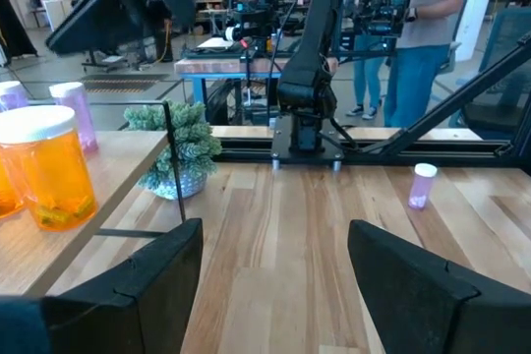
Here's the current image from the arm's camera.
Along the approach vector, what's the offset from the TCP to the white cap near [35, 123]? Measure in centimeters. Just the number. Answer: 8
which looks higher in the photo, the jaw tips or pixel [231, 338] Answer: the jaw tips
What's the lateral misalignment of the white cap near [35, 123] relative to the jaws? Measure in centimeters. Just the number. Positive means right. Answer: -13
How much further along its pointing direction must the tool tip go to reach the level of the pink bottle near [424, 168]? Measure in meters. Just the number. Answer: 0.31
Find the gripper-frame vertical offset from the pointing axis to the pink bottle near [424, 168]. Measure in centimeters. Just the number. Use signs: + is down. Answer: 8
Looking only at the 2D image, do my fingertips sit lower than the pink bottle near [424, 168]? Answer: yes
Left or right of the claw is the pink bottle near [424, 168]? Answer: right
